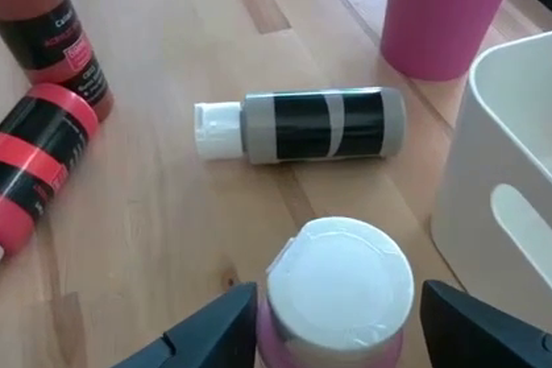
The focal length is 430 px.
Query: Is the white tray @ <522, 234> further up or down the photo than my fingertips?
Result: up
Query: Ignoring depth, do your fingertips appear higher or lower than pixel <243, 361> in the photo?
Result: higher
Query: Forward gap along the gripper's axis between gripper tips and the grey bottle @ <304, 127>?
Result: 10.4cm
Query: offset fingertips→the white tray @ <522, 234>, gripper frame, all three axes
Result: right by 5.9cm, then up by 0.5cm, then forward by 3.4cm
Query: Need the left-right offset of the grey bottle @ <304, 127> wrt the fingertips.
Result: left by 1.2cm
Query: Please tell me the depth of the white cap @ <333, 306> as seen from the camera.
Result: 8.3cm
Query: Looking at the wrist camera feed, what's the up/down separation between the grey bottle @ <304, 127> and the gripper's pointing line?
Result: up by 3.0cm
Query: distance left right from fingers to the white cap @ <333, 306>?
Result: left by 0.6cm
